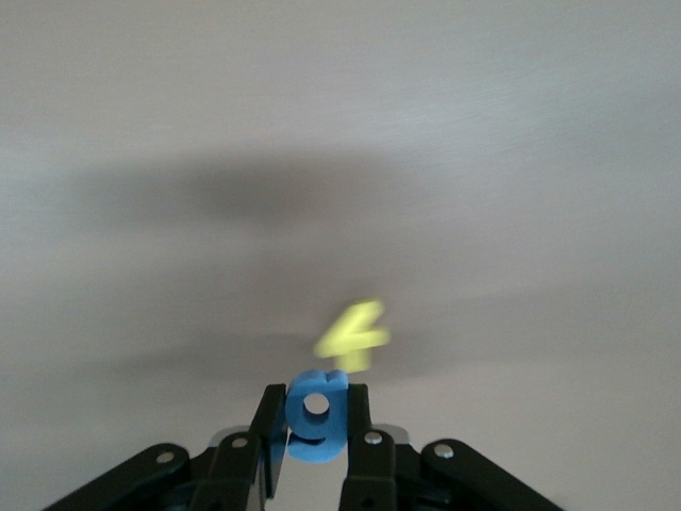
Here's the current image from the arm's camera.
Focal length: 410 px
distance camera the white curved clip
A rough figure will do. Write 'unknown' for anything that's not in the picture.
unknown
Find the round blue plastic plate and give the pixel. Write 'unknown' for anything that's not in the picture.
unknown
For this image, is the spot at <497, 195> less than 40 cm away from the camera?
Yep.
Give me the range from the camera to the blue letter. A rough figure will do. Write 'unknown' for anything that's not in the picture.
15 cm.
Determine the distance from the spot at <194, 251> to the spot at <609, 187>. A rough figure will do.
20 cm.
